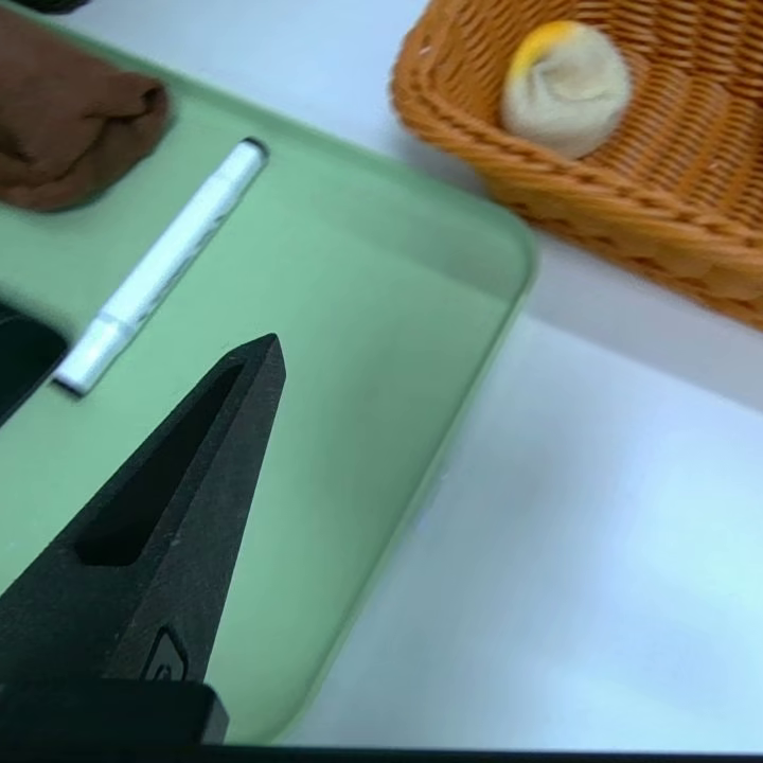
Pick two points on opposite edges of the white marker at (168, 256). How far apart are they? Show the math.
Actual span ≈ 14.6 cm
Opposite edges: (67, 387), (257, 143)
Span in the image = √((257 − 67)² + (387 − 143)²) = 309 px
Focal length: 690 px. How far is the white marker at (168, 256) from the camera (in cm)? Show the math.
Depth = focal length × actual span ÷ span in the image = 690 × 14.6 ÷ 309 = 32.6 cm
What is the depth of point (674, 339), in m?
0.328
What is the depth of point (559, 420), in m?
0.310
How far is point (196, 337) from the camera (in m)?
0.316
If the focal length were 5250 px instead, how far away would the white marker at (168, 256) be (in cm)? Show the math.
Depth = focal length × actual span ÷ span in the image = 5250 × 14.6 ÷ 309 = 248.1 cm
